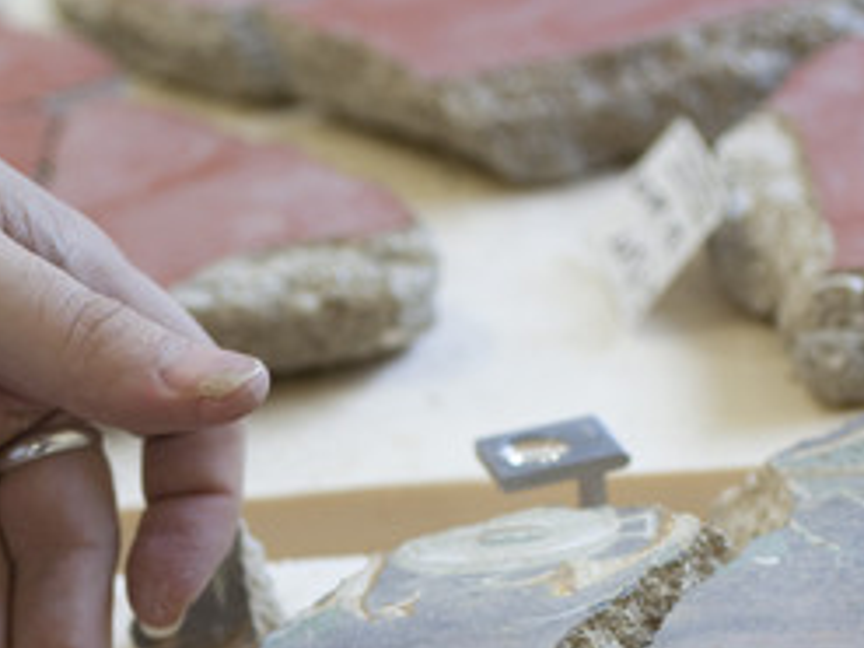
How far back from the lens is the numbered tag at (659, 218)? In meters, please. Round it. 1.12 meters.
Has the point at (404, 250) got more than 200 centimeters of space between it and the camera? No.
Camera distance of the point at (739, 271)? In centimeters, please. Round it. 111 centimeters.
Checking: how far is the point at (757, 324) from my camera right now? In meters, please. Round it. 1.11 meters.
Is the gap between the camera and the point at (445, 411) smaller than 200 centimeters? Yes.
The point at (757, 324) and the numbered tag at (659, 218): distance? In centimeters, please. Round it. 5 centimeters.
